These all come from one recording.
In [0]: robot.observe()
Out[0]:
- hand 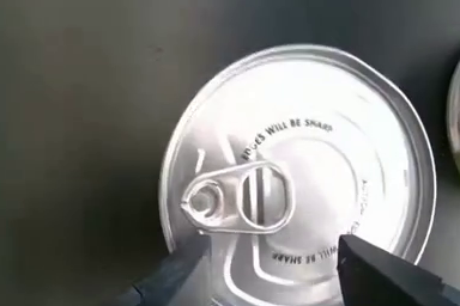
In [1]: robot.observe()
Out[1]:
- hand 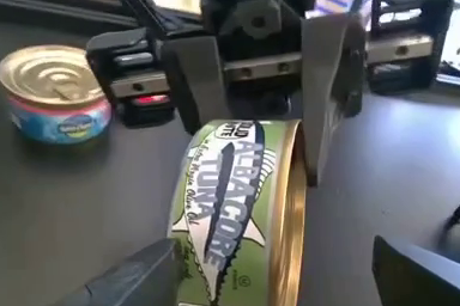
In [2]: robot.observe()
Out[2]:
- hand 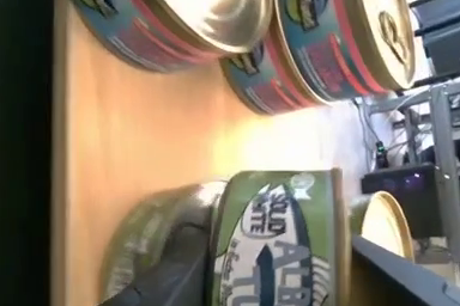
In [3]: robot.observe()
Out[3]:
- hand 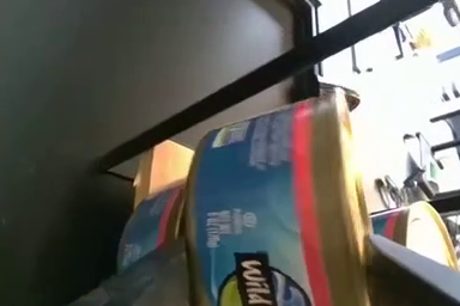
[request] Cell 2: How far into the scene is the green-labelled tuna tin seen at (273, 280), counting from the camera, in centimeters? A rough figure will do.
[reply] 9
